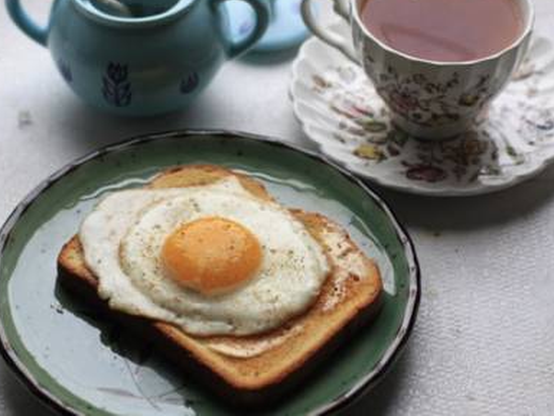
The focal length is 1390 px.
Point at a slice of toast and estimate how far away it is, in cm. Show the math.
Location: (260, 350)
Endpoints: (61, 280), (370, 318)
Apparent size = sqrt((370 - 61)^2 + (318 - 280)^2) = 311 px
Real size: about 13.2 cm
Depth = focal length * real size / apparent size = 1390 * 13.2 / 311 = 59.0 cm
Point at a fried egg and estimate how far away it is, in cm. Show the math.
Location: (204, 257)
Endpoints: (80, 237), (325, 278)
Apparent size = sqrt((325 - 80)^2 + (278 - 237)^2) = 248 px
Real size: about 10.9 cm
Depth = focal length * real size / apparent size = 1390 * 10.9 / 248 = 61.1 cm
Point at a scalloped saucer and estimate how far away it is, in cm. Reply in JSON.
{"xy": [440, 162], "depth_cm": 68.9}
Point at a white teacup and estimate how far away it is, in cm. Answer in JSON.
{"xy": [426, 78], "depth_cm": 66.1}
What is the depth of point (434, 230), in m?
0.67
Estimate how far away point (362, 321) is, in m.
0.60
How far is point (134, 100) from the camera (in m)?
0.69
